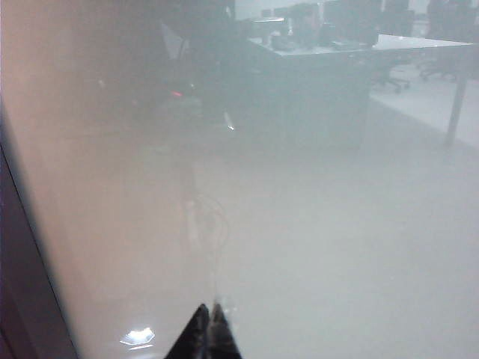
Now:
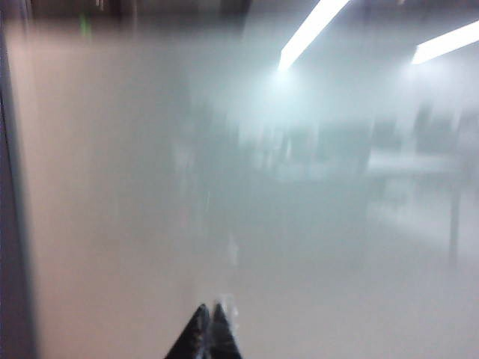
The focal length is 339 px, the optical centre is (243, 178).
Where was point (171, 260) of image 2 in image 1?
[158, 103]
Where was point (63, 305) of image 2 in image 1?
[43, 151]
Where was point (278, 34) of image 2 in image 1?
out of view
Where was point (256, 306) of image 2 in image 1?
[254, 155]
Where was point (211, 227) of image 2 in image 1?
[202, 63]
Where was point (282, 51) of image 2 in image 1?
out of view
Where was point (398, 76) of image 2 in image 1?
out of view
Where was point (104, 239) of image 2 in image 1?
[76, 75]
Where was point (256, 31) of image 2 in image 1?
out of view
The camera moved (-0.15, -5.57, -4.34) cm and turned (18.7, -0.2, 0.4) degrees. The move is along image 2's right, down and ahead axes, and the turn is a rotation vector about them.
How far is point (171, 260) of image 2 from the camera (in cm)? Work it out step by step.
In image 1: (158, 103)
Lens distortion: small
Corrected for the turn = (158, 103) rotated by (-18.7, 0.2, -0.4) degrees = (161, 216)
Disparity in y = 216 − 260 = -44 px
Pixels from centre = 216 − 178 = 38 px
Depth = (focal length × move down − pixels from centre × move ahead) ÷ disparity = (339 × (-5.57) − 38 × (-4.34)) ÷ (-44) = (-1888.23 − (-164.92)) ÷ (-44) = -1723.31 ÷ (-44) = 39.2 cm
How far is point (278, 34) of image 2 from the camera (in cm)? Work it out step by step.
In image 1: out of view, so can't triangulate
Depth ≈ 36.9 cm
